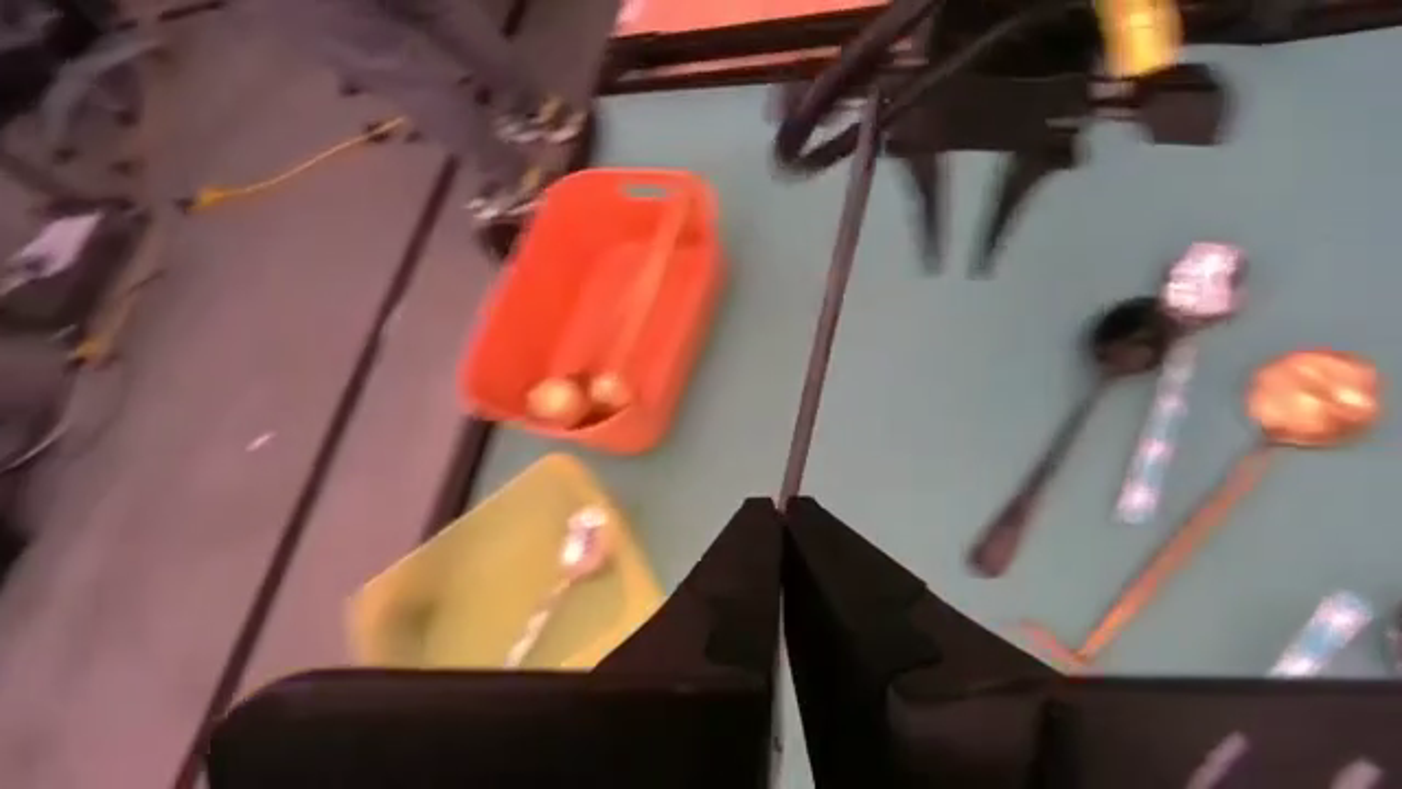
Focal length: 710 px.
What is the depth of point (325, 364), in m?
1.990
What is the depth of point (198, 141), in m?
2.807
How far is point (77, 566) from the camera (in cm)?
202.0
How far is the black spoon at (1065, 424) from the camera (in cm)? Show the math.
True size ~ 19.0 cm
Endpoints: (968, 555), (1158, 301)
Size in the image = sqrt((1158 - 968)**2 + (555 - 301)**2) = 317 px
Distance = focal length * true size / size in the image = 710 * 19.0 / 317 = 42.6 cm
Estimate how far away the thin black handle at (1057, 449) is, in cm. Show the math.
True size ~ 13.6 cm
Endpoints: (981, 573), (1101, 379)
Size in the image = sqrt((1101 - 981)**2 + (573 - 379)**2) = 228 px
Distance = focal length * true size / size in the image = 710 * 13.6 / 228 = 42.4 cm
